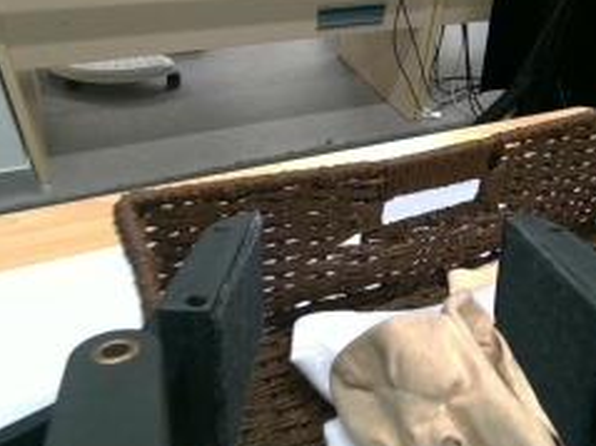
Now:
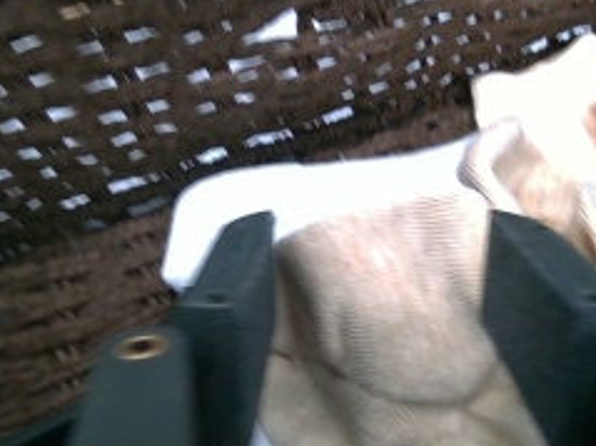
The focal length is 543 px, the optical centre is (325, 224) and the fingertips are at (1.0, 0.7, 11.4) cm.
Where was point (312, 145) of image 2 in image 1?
[358, 302]
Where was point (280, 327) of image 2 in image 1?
[363, 372]
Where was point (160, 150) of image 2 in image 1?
[281, 298]
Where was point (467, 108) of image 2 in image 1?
[444, 286]
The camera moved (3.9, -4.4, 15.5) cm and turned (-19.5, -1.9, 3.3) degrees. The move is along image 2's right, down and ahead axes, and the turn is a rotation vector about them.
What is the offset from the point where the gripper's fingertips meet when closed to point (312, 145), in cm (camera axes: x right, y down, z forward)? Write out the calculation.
Same point in image 1: (358, 302)
Lens distortion: small
With the camera's turn undone = (358, 302) rotated by (19.5, 1.9, -3.3) degrees = (376, 113)
Shift in x = 376 − 312 = 64 px
Pixels from centre = 376 − 325 = 51 px
Depth = (focal length × move right − pixels from centre × move ahead) ÷ shift = (543 × 3.9 − 51 × 15.5) ÷ 64 = (2117.7 − 790.5) ÷ 64 = 1327.2 ÷ 64 = 20.7 cm
Right of the camera = (x − centre x) × depth ÷ focal length = (312 − 325) × 20.7 ÷ 543 = -0.5 cm
Down from the camera = (y − centre y) × depth ÷ focal length = (145 − 224) × 20.7 ÷ 543 = -3.0 cm
From the fingertips = (right, down, depth) − fingertips = (-0.5, -3.0, 20.7) − (1.0, 0.7, 11.4) = (-1.5, -3.7, 9.3) cm
Between the fingers? no
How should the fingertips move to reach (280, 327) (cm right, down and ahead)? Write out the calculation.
Same point in image 1: (363, 372)
Lens distortion: small
With the camera's turn undone = (363, 372) rotated by (19.5, 1.9, -3.3) degrees = (383, 181)
Shift in y = 181 − 327 = -146 px
Pixels from centre = 181 − 224 = -43 px
Depth = (focal length × move down − pixels from centre × move ahead) ÷ shift = (543 × (-4.4) − (-43) × 15.5) ÷ (-146) = (-2389.2 − (-666.5)) ÷ (-146) = -1722.7 ÷ (-146) = 11.8 cm
Right of the camera = (x − centre x) × depth ÷ focal length = (280 − 325) × 11.8 ÷ 543 = -1.0 cm
Down from the camera = (y − centre y) × depth ÷ focal length = (327 − 224) × 11.8 ÷ 543 = 2.2 cm
From the fingertips = (right, down, depth) − fingertips = (-1.0, 2.2, 11.8) − (1.0, 0.7, 11.4) = (-2.0, 1.5, 0.4) cm
Between the fingers? maybe
